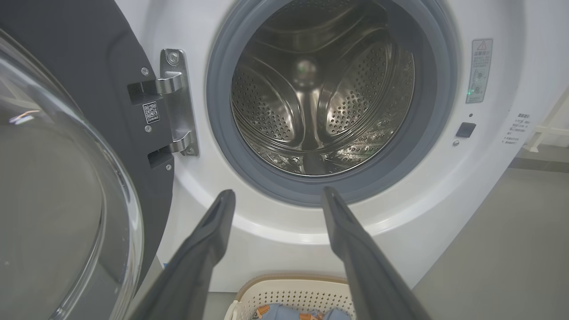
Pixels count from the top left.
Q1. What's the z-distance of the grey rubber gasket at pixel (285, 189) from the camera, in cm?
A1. 36.7 centimetres from the camera.

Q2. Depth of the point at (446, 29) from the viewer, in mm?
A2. The depth is 236 millimetres.

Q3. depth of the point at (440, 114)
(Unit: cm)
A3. Roughly 29.0 centimetres from the viewpoint.

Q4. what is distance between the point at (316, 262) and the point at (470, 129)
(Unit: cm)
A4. About 35.0 centimetres.

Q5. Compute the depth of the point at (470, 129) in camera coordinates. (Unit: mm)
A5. It's about 305 millimetres away.

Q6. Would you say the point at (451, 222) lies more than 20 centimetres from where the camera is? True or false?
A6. true

